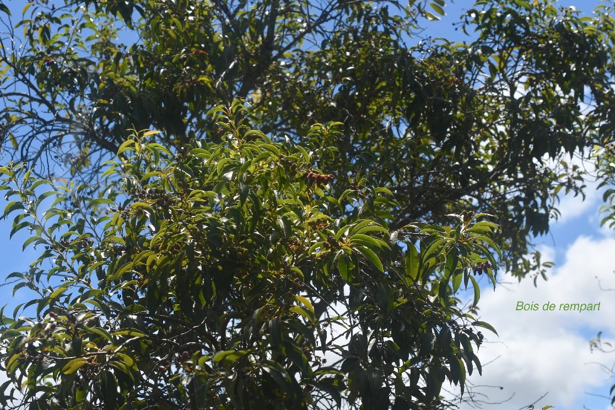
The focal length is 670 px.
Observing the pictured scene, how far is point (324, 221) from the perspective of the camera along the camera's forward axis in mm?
2474

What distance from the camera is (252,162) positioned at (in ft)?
7.51

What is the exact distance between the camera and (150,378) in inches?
98.0

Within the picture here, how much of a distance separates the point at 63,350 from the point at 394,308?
1.18m

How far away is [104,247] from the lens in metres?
2.75

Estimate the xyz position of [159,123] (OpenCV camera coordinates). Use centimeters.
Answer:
(-95, -52, 432)

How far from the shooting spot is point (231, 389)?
6.58ft

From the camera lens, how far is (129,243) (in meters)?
2.66

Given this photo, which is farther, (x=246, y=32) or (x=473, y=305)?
(x=246, y=32)

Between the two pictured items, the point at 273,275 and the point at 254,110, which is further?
the point at 254,110

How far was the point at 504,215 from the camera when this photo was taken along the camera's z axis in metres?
5.06

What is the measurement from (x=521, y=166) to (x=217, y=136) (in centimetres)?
219

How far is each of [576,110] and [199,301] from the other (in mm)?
3412

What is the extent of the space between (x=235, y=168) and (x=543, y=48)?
3.41m

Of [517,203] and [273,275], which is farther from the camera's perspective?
[517,203]

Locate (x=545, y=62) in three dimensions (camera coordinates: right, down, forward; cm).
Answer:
(177, -106, 499)

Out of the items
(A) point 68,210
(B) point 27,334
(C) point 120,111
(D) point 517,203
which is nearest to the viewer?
(B) point 27,334

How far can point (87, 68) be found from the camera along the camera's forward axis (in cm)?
476

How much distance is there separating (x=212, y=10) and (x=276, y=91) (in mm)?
747

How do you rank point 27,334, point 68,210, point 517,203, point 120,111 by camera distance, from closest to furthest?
point 27,334, point 68,210, point 120,111, point 517,203

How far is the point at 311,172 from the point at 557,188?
3233 millimetres

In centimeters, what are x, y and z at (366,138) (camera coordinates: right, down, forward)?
(43, -48, 487)

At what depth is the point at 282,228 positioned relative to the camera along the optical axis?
2382 millimetres
